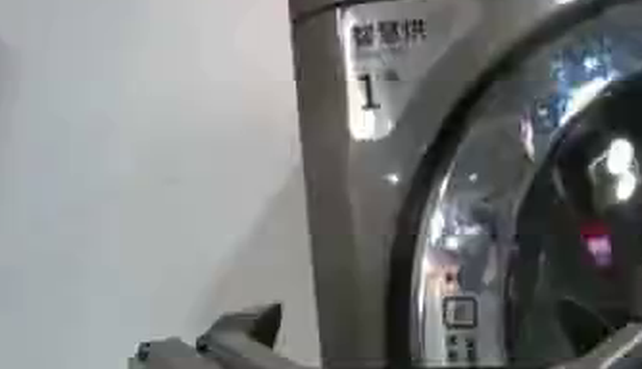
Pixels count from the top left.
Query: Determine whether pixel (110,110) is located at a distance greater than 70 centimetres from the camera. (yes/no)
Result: Yes.
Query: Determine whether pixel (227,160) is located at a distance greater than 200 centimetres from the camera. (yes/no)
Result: No.
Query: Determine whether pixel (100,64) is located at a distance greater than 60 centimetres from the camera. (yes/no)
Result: Yes.
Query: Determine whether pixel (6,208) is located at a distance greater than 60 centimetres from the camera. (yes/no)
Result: Yes.
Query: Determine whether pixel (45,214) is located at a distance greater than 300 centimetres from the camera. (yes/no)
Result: No.
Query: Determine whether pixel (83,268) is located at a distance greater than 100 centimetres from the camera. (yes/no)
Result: Yes.
